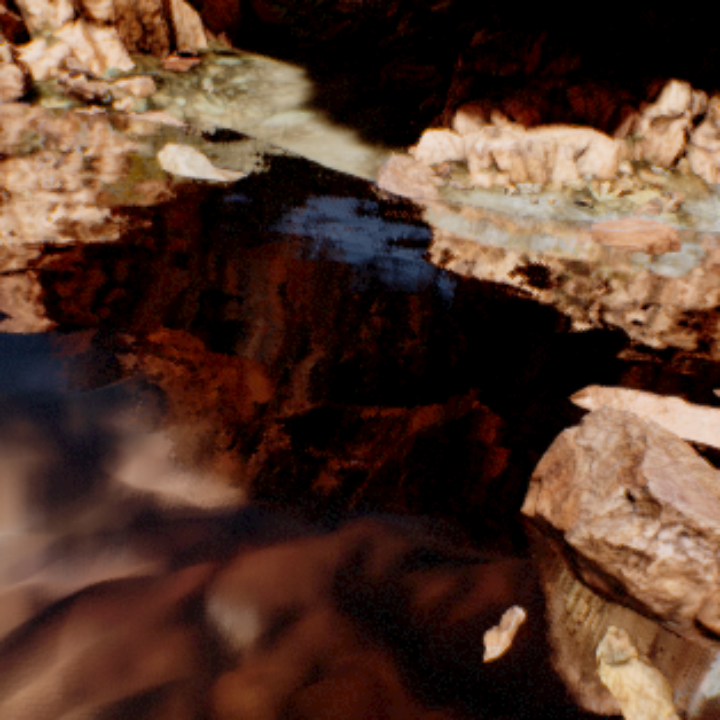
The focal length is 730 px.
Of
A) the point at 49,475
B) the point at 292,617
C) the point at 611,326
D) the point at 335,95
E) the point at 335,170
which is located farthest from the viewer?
the point at 335,95

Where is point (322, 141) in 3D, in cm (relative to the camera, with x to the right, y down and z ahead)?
(-201, -1249, 4293)

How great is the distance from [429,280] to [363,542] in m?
13.8

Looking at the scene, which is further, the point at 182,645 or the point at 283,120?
the point at 283,120

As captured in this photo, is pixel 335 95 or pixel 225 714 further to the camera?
pixel 335 95

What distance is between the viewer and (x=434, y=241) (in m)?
28.5

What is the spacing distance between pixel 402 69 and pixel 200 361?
36451 mm

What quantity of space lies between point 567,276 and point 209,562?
1955 centimetres

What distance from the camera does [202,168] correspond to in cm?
3327

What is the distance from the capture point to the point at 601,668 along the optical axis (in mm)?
9439

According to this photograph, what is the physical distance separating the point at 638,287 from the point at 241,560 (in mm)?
20394

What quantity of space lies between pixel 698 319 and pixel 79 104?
37.5 m

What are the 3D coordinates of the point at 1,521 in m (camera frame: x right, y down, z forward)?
(-5.24, 2.40, 11.11)

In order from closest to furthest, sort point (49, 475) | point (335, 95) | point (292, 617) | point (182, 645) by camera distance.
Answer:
point (182, 645), point (292, 617), point (49, 475), point (335, 95)

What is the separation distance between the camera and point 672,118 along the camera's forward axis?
39162 millimetres

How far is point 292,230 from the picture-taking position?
27.4m

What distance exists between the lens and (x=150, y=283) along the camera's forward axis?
20652 millimetres

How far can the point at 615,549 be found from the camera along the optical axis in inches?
381

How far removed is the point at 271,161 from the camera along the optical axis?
127ft

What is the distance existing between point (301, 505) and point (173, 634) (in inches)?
129

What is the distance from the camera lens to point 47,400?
47.3 feet

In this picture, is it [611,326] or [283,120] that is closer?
[611,326]

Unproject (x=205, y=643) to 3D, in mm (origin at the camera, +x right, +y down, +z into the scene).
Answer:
(-1945, 3626, 9371)
